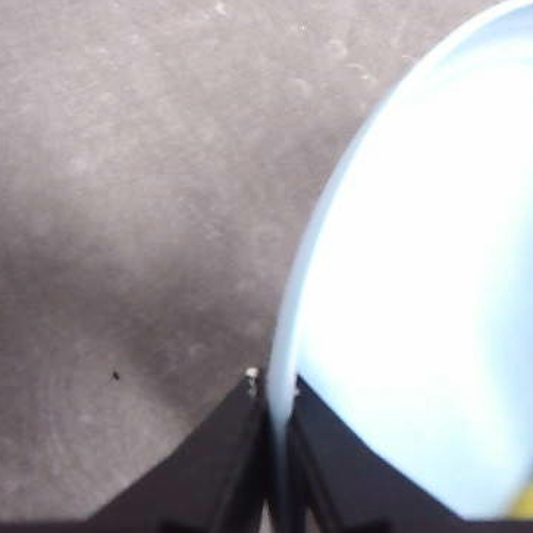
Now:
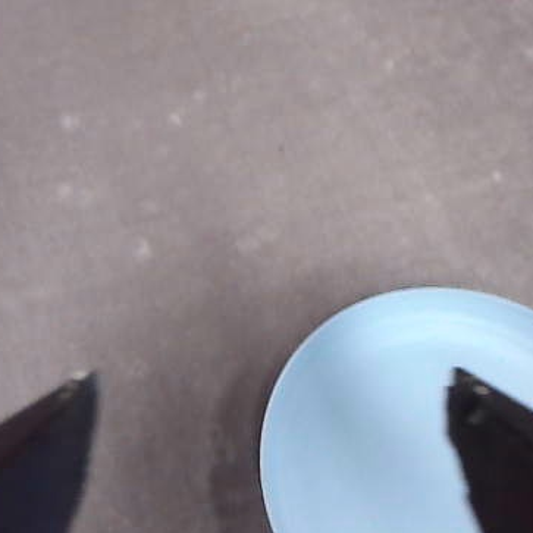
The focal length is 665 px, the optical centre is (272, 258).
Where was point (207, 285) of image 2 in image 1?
out of view
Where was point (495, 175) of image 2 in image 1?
[217, 6]
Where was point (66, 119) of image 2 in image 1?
out of view
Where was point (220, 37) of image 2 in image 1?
out of view
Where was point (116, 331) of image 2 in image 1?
out of view
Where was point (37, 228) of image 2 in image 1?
out of view
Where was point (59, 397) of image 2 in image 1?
on the gripper
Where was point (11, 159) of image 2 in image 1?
out of view
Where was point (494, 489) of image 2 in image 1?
on the gripper
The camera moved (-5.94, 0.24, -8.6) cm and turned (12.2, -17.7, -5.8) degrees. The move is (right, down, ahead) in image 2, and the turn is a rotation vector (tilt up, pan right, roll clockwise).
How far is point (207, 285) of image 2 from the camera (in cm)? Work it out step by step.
Same point in image 1: out of view, so can't triangulate
Depth ≈ 43.1 cm
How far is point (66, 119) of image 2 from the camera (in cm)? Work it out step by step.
Same point in image 1: out of view, so can't triangulate
Depth ≈ 52.3 cm
